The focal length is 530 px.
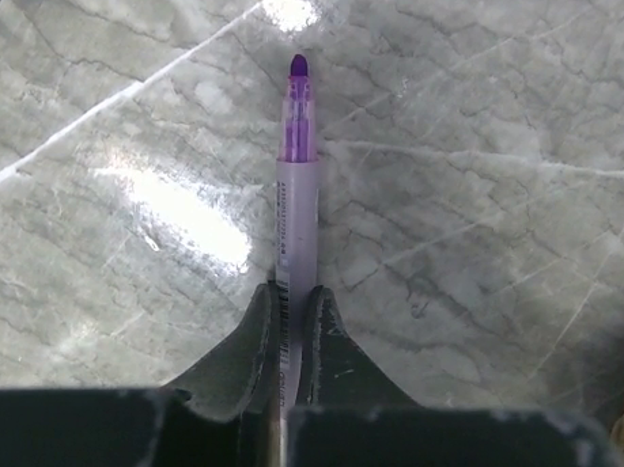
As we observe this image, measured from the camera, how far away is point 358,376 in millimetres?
84

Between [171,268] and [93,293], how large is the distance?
0.083 feet

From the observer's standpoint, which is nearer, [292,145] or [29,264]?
[292,145]

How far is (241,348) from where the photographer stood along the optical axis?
9.7 centimetres

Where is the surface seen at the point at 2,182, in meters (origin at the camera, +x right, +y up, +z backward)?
(-0.085, 0.014, -0.146)

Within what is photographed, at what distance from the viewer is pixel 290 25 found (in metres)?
0.131

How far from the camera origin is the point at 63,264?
153 millimetres

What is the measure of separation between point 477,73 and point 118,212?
102 mm

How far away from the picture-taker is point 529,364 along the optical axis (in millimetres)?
156

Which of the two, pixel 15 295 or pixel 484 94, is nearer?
pixel 484 94

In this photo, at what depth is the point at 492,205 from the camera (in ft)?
0.466

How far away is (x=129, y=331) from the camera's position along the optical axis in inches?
6.23

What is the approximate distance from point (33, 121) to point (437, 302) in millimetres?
120

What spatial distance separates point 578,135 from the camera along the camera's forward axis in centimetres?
13.5

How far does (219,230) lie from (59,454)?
0.384 ft

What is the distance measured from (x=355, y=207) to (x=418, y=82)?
0.118 feet

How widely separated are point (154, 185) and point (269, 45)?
0.158ft

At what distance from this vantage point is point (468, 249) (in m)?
0.146

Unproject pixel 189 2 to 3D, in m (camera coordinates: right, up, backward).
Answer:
(-0.030, 0.057, -0.130)

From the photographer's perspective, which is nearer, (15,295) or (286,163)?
(286,163)

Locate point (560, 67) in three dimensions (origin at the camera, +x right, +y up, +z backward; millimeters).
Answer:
(62, 42, -131)
